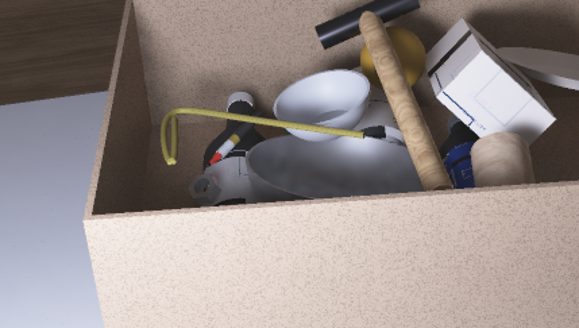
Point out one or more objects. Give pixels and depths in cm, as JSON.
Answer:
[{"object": "bowl", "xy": [324, 103], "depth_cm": 119.9}, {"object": "pen", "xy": [234, 139], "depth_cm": 116.7}, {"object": "box", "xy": [485, 87], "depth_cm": 108.9}, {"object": "nut", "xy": [208, 193], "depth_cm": 110.1}]

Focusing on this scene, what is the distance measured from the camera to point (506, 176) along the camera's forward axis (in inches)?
40.39

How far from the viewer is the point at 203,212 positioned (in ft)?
3.078

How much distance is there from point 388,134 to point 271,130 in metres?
0.191

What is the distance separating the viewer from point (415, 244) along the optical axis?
3.164 ft

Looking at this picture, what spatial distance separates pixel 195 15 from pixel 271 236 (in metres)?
0.402

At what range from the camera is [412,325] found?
3.335ft

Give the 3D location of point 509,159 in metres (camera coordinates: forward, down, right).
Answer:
(1.037, -0.003, 0.198)

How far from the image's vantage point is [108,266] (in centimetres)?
96.7

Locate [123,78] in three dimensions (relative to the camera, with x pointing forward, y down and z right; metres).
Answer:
(1.160, -0.085, -0.165)

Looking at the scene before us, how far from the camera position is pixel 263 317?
1.005 metres

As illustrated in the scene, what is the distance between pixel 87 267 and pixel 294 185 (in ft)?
0.719

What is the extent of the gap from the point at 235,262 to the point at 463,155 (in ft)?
0.980

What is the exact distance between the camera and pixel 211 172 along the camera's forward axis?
1.158 m

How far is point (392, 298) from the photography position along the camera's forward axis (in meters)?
0.998
